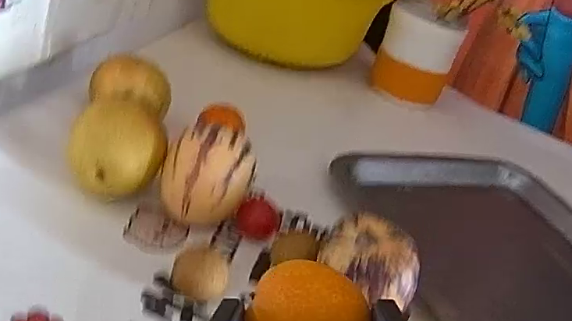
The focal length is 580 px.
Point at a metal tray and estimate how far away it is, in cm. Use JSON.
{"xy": [516, 273], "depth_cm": 36.2}
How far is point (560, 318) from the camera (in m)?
0.33
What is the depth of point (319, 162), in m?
0.42
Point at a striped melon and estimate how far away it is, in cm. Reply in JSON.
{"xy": [208, 167], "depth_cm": 28.6}
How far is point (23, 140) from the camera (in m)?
0.32
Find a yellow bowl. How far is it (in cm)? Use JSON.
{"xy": [273, 15], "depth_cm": 52.6}
